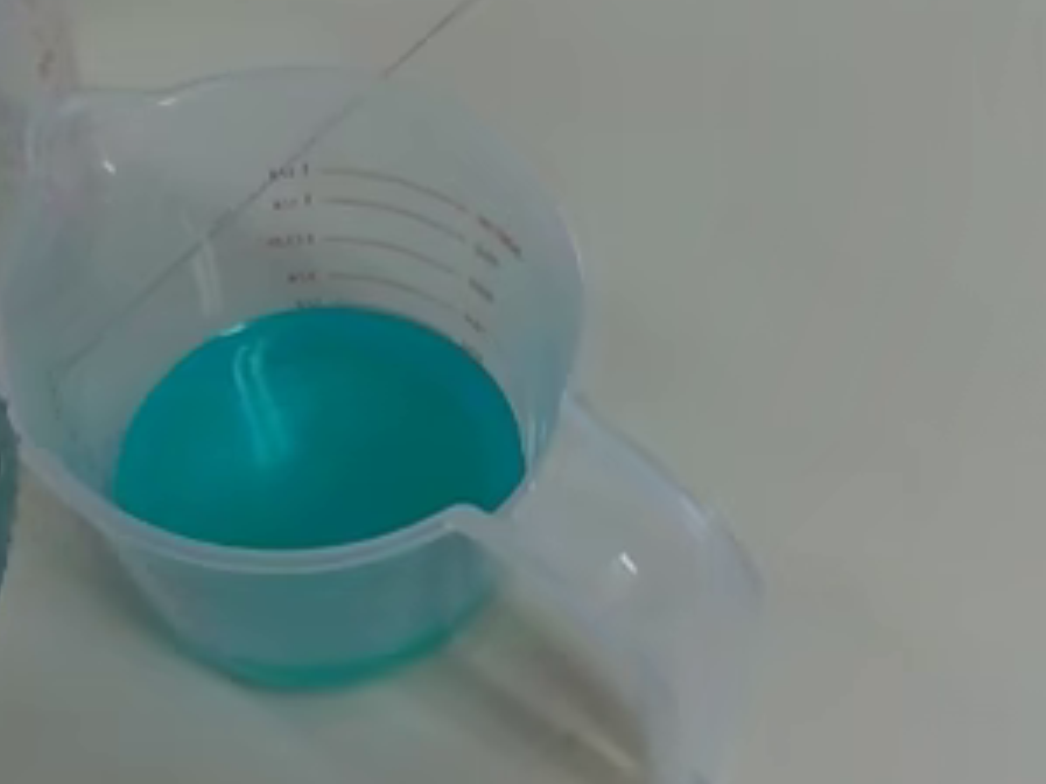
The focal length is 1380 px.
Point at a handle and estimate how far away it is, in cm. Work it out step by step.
Pixel: (603, 533)
Edge pixels: (585, 642), (736, 540)
Size in pixels = sqrt((736 - 585)**2 + (642 - 540)**2) = 182 px
Actual size ~ 3.1 cm
Depth = focal length * actual size / size in pixels = 1380 * 3.1 / 182 = 23.5 cm
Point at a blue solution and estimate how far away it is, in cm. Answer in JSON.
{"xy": [334, 425], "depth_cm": 28.4}
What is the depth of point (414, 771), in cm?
26.5
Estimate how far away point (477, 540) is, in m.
0.21
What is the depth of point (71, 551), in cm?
28.0
